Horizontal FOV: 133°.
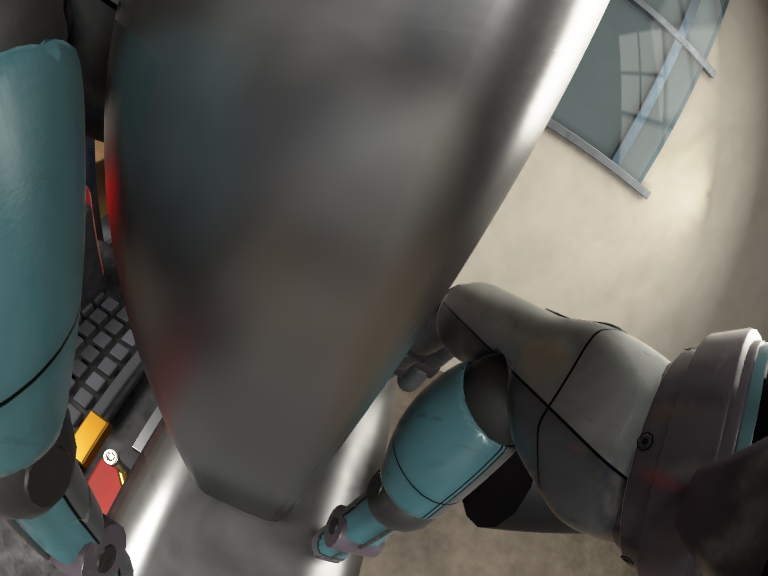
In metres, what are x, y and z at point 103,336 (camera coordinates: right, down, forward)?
(-0.684, 0.118, 0.596)

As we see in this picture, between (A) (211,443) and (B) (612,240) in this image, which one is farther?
(B) (612,240)

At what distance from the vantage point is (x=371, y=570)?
1.218 metres

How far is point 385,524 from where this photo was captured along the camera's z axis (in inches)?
3.99

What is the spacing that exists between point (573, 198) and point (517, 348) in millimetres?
1795

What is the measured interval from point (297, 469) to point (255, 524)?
0.110m

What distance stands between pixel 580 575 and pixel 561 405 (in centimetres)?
267.7

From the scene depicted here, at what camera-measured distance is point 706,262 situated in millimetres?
1481

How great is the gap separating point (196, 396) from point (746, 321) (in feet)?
11.698

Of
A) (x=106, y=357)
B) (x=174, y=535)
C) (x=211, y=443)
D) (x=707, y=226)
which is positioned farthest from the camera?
(x=707, y=226)

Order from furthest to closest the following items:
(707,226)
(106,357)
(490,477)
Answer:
(707,226) → (106,357) → (490,477)

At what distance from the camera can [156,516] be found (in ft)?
0.381

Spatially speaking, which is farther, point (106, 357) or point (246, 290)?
point (106, 357)

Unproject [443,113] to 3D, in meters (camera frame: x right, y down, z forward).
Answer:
(0.005, -0.014, 0.024)

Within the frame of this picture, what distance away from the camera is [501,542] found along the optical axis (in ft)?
4.925

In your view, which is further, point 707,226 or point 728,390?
point 707,226

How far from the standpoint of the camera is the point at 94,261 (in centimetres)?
61.0

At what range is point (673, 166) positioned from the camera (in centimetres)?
124.6

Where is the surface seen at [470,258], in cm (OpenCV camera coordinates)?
(49.6, -16.9, 184.7)

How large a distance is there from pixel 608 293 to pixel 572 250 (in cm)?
45.1

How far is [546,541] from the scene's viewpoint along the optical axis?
1.551m

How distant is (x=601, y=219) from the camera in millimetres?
1541
